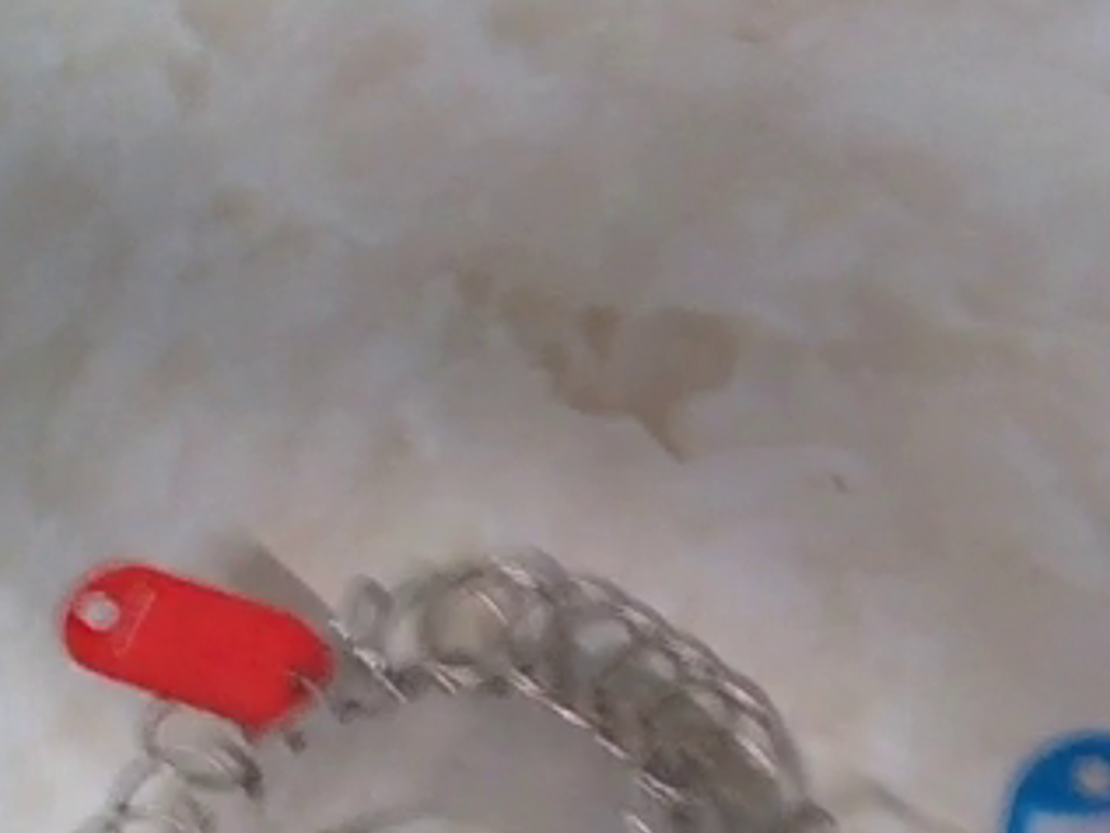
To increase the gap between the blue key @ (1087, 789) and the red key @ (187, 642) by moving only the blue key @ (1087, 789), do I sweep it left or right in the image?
right
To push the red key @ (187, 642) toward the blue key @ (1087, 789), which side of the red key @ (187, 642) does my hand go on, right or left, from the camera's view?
left
